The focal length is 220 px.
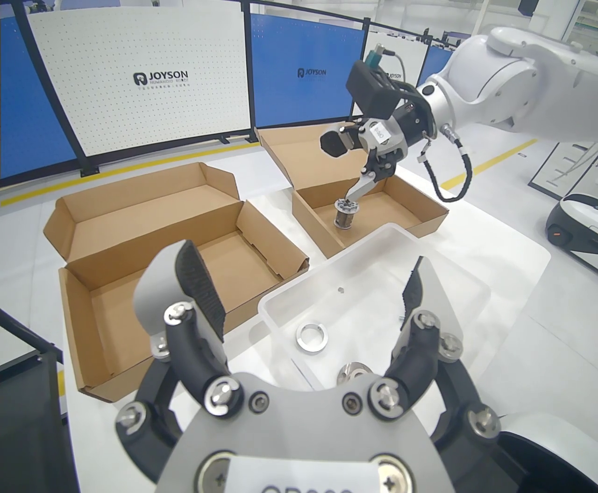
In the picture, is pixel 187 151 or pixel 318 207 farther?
pixel 187 151

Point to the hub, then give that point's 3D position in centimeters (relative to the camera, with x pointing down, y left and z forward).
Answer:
[345,215], at (-7.4, -10.6, 50.0)

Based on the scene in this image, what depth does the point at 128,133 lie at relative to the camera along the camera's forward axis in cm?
170.1

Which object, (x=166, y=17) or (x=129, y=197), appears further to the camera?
(x=166, y=17)

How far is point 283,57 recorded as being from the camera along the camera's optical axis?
5.932 feet

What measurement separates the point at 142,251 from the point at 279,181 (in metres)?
1.390

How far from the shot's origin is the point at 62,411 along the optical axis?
24.01 inches

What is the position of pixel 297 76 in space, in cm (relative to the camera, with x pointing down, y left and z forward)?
(-155.7, 1.0, 196.7)

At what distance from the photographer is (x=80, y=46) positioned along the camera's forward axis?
3.987 ft

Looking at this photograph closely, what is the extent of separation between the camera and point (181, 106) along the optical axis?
1.769 metres

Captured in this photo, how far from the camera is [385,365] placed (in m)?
0.335

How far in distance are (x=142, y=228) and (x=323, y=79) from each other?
2.356 meters

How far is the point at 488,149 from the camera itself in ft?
8.419

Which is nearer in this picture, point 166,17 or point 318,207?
point 318,207

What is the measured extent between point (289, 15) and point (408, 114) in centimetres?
227.0

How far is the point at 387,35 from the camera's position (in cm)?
216.5

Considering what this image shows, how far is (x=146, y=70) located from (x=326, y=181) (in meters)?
1.863

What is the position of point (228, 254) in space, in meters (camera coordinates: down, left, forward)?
(0.013, 0.144, 0.460)
